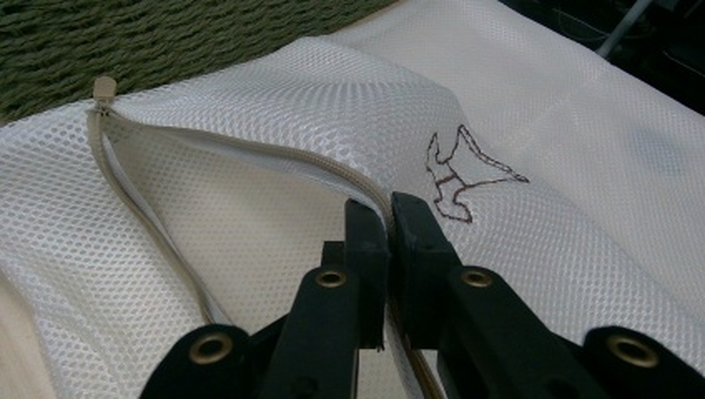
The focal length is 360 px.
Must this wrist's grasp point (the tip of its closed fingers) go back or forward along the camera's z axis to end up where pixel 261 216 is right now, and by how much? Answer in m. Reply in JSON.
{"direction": "forward", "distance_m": 0.112}

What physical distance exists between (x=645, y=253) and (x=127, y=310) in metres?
0.32

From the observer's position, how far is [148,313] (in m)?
0.19

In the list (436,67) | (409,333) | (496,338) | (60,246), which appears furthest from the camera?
(436,67)

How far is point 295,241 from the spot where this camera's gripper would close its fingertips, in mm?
116

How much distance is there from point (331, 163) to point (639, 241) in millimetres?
246

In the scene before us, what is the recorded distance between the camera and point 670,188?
0.893ft

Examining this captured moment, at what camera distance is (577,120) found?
301 millimetres

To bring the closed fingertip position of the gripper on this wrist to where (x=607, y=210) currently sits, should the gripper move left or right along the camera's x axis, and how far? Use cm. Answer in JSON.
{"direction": "right", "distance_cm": 17.5}

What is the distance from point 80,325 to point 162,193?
3.12 inches

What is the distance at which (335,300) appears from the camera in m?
0.07

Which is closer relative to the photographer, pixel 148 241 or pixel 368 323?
pixel 368 323

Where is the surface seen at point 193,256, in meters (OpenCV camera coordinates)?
(-0.091, 0.033, 0.209)

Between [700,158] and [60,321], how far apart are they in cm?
45.2

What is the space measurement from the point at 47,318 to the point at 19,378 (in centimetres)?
2.8

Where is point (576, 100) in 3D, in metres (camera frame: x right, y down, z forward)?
(0.196, -0.087, 0.312)

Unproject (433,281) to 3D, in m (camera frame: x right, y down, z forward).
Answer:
(0.018, 0.018, 0.078)

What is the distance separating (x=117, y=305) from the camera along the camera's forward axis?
0.18 meters

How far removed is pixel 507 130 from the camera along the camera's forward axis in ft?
0.94

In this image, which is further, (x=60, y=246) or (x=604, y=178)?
(x=604, y=178)

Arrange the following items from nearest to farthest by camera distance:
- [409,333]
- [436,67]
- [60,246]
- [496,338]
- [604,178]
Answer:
1. [496,338]
2. [409,333]
3. [60,246]
4. [604,178]
5. [436,67]

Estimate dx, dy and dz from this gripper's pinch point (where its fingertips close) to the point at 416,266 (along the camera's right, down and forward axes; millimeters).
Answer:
(5, 6, -34)

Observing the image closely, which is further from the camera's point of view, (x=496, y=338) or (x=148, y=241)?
(x=148, y=241)

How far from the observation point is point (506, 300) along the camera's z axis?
0.215 feet

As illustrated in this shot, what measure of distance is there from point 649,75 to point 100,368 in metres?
1.16

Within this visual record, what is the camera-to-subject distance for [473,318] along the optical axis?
0.06m

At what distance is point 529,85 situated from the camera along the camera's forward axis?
1.043 ft
